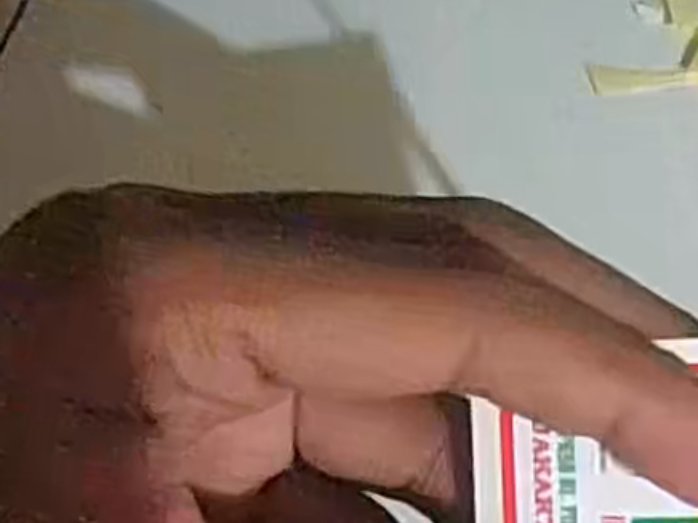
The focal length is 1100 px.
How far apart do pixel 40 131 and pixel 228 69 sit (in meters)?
0.06

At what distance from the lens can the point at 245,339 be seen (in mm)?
120

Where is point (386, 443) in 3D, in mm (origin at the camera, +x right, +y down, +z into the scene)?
(5, 25, 152)

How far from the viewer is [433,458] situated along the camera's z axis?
0.15 m

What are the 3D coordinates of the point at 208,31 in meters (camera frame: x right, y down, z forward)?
(-0.042, -0.070, 0.343)

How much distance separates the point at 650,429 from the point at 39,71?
0.26 metres

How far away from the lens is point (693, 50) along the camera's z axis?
13.01 inches

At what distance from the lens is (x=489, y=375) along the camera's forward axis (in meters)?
0.12

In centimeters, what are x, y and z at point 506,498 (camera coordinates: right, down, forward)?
(2.1, 3.1, 14.4)

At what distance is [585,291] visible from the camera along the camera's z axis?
137 mm

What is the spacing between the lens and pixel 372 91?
12.96 inches

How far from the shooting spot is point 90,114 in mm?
323

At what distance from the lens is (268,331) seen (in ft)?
0.40

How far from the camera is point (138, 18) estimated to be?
347mm

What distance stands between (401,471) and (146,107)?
19.8cm

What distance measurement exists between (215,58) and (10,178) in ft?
0.23

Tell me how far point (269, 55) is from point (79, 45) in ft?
0.19

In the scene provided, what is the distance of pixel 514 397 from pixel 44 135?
0.741ft
